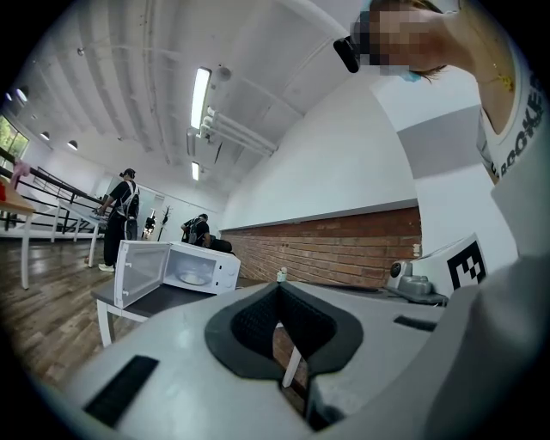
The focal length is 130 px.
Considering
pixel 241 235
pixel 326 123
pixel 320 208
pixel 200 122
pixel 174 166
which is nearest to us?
pixel 320 208

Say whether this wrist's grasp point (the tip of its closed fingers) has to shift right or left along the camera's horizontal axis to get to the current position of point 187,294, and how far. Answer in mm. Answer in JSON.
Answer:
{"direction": "left", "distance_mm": 503}

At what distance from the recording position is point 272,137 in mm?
2243

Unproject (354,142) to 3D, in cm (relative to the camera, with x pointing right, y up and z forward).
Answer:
(59.3, 57.5, 80.6)

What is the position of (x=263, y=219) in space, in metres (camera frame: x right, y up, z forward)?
(-0.156, -0.010, 1.700)

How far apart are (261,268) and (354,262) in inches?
45.95

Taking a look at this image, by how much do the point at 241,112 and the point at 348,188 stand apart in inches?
90.84

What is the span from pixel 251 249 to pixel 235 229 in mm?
1281

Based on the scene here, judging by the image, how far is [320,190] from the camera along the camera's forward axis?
984mm

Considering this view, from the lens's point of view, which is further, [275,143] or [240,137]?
[275,143]

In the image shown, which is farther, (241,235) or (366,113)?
(241,235)

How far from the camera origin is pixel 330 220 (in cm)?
97.5

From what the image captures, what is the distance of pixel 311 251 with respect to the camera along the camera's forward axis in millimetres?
1039

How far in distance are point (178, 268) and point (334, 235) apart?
119.9 centimetres

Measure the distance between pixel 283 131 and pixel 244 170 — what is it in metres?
1.83

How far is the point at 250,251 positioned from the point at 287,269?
0.99 m

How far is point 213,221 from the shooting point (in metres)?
4.78

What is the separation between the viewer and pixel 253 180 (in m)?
2.84

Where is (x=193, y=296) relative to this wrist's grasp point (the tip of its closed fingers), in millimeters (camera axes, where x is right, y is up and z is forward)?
(-464, -385, 486)

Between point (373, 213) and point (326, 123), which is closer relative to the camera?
point (373, 213)

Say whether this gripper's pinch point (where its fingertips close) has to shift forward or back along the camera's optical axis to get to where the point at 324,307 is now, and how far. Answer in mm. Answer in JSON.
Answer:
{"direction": "back", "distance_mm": 45}

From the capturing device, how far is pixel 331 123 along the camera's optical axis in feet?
3.59

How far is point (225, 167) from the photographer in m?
3.61

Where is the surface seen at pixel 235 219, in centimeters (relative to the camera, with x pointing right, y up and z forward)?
(-92.0, -1.7, 297.5)

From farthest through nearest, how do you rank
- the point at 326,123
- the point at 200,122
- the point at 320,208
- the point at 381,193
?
the point at 200,122 > the point at 326,123 > the point at 320,208 > the point at 381,193

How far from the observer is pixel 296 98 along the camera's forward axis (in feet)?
4.73

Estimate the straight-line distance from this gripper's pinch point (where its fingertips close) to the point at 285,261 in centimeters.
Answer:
121.8
